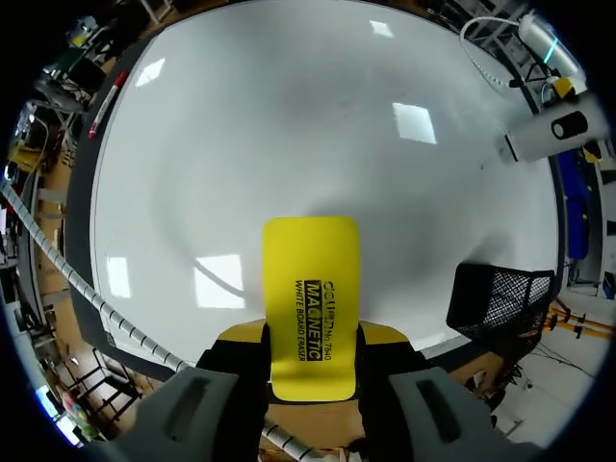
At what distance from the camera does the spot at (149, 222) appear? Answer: Depth: 15.7 centimeters.
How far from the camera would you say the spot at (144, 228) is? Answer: The spot at (144, 228) sits about 15.6 centimeters away.
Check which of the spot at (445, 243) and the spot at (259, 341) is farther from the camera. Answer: The spot at (445, 243), I'd say.
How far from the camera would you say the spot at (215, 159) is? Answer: Roughly 16.2 centimeters.
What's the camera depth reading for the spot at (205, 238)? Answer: It's about 16.1 centimeters away.
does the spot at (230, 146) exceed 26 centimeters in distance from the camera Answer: No
